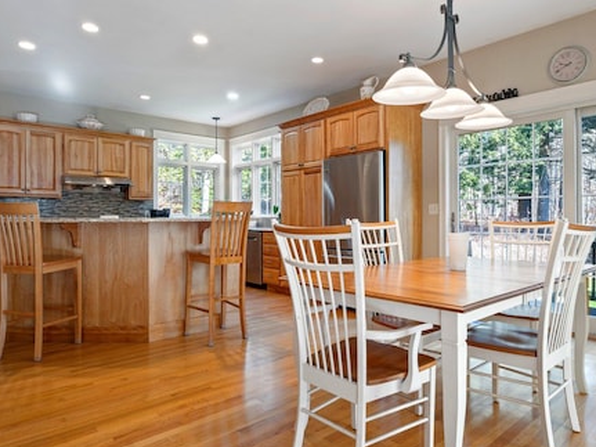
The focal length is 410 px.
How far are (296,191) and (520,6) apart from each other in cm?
309

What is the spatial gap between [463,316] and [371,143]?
10.3 feet

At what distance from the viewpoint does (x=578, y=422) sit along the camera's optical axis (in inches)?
72.6

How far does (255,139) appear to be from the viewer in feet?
22.8

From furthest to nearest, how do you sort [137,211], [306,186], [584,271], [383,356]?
1. [137,211]
2. [306,186]
3. [584,271]
4. [383,356]

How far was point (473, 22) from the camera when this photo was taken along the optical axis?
335 cm

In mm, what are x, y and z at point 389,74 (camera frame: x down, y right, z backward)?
(-1691, 1045, -4602)

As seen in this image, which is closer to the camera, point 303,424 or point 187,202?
point 303,424

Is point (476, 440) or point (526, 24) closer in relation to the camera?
point (476, 440)

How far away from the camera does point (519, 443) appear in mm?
1725

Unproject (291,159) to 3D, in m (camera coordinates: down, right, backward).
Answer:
(-0.82, -0.07, -5.36)

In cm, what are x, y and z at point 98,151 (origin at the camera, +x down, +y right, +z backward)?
(-103, -283, -615)

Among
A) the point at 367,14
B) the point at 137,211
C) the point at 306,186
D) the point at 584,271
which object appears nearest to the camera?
the point at 584,271

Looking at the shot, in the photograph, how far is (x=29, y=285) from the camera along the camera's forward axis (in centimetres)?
347

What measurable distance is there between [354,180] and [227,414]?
2.82 metres

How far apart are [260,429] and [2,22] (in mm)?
3899

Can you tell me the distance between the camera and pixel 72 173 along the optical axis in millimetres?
5963

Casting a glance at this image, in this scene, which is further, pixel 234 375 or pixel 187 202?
pixel 187 202

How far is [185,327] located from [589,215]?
3508mm

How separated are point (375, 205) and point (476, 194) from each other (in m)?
1.00

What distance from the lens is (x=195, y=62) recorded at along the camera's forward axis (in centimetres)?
452

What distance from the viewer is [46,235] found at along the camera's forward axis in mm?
3537

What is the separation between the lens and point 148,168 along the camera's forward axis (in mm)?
6605
